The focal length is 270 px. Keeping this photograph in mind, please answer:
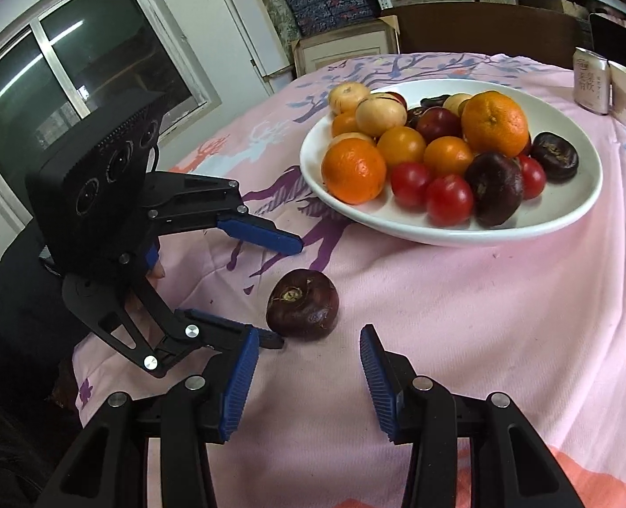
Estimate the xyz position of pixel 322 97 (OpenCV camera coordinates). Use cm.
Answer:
(1.7, -27.8, 42.7)

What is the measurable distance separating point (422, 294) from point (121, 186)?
0.573 ft

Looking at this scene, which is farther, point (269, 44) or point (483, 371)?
point (269, 44)

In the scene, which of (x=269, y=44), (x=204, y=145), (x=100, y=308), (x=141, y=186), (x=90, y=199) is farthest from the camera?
(x=269, y=44)

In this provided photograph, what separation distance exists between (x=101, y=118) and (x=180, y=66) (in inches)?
56.66

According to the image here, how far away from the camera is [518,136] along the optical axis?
4.69 inches

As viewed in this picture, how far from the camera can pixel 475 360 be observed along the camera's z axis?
0.102 metres

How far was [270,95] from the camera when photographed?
1361 mm

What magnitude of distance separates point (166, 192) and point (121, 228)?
0.139ft

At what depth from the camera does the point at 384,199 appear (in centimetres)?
18.5

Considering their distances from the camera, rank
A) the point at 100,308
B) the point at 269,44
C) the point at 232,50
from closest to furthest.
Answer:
the point at 100,308 < the point at 232,50 < the point at 269,44

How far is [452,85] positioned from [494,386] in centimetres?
30.3

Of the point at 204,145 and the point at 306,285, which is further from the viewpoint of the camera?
the point at 204,145

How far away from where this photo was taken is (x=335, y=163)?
166 millimetres

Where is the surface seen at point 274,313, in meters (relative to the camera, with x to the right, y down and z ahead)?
(-0.020, 0.031, 0.142)

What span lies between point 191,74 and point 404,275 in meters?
1.490

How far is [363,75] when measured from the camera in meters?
0.446

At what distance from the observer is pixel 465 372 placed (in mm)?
100

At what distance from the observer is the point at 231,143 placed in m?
0.406

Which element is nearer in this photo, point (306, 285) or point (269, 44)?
point (306, 285)

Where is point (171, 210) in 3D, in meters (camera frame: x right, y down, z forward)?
(-0.095, -0.030, 0.165)

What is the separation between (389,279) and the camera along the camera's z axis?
152 mm

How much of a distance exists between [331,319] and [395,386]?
0.066 m
